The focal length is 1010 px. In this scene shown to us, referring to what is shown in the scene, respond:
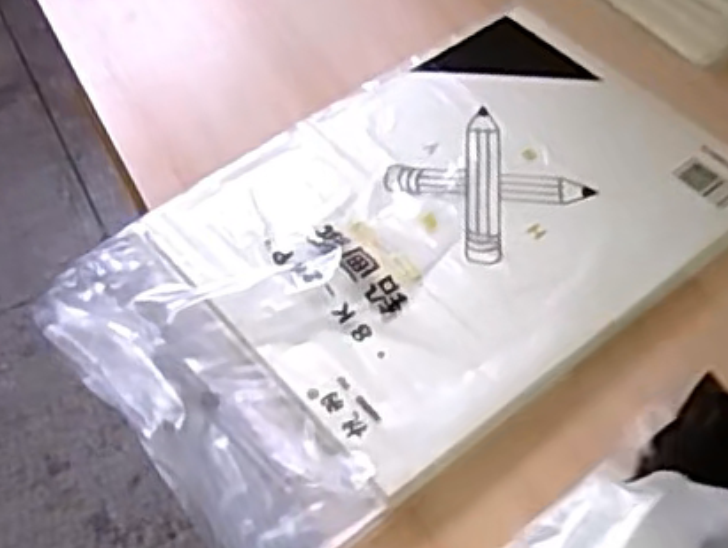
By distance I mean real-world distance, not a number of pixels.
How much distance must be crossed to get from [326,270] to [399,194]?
8.6 centimetres

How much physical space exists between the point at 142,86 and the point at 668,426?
1.634 ft

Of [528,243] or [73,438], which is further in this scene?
[73,438]

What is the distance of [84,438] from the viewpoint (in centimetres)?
146.9

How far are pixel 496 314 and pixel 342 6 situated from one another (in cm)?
37.3

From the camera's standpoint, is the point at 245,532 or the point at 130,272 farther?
the point at 130,272

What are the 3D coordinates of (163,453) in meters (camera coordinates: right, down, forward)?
(-0.119, 0.106, 0.597)

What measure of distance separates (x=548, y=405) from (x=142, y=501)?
3.086 ft

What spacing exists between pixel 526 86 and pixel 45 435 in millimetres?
994

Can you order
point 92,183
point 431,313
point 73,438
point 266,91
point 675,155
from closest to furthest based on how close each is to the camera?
point 431,313 → point 675,155 → point 266,91 → point 73,438 → point 92,183

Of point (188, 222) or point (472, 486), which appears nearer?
point (472, 486)

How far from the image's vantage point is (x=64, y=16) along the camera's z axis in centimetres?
82.5

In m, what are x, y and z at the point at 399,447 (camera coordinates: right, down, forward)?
(0.020, 0.100, 0.586)

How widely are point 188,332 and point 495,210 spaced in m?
0.226

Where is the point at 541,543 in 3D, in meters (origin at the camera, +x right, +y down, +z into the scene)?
(0.091, 0.139, 0.524)

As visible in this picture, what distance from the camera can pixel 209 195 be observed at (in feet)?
2.294

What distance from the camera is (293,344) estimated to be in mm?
629

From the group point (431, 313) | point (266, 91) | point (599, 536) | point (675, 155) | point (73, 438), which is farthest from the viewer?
point (73, 438)

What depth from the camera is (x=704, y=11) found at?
2.541 feet

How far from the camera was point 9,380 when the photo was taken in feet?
4.992

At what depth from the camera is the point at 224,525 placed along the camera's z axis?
553 millimetres

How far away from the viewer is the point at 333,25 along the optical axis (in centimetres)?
88.0

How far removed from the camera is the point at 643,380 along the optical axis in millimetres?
621
